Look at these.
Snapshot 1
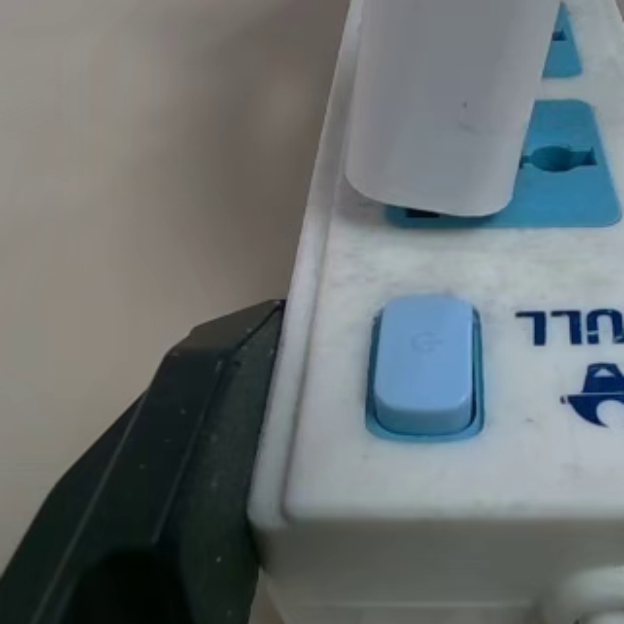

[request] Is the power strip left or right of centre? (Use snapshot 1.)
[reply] right
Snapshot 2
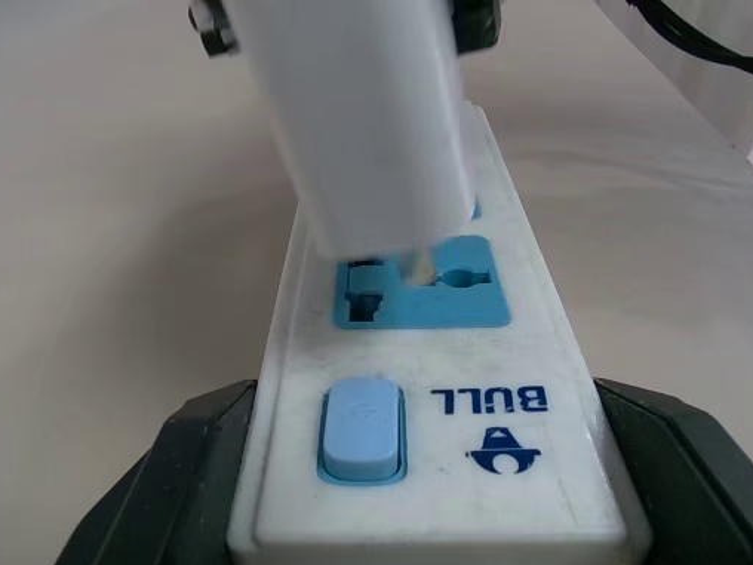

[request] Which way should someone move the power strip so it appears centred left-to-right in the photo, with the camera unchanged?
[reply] left
